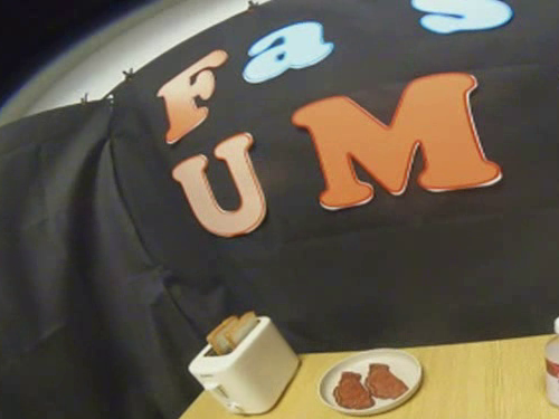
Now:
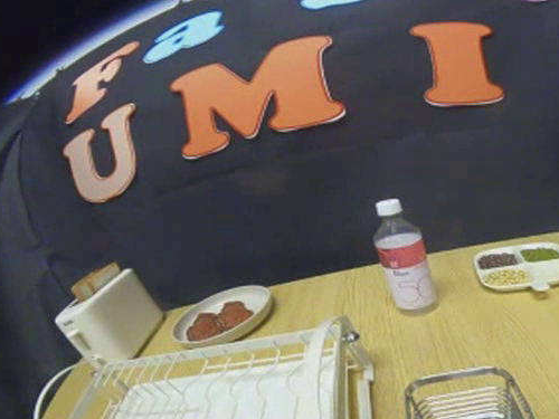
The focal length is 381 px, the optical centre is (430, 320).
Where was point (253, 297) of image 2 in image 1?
[400, 364]
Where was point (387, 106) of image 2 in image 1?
[543, 171]
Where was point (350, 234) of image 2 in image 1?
[497, 306]
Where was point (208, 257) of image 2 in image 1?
[347, 305]
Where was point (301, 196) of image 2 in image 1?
[452, 260]
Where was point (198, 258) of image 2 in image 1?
[335, 304]
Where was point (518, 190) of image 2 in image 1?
out of view
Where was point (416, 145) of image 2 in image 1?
out of view
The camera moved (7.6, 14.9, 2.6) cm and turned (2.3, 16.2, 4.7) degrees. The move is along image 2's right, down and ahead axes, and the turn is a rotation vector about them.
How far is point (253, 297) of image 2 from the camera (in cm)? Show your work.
Match in image 1: (400, 364)
Lens distortion: too large to triangulate
Depth by eye ≈ 62.8 cm
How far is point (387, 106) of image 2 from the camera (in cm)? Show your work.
Match in image 1: (543, 171)
Lens distortion: too large to triangulate
Depth by eye ≈ 55.1 cm
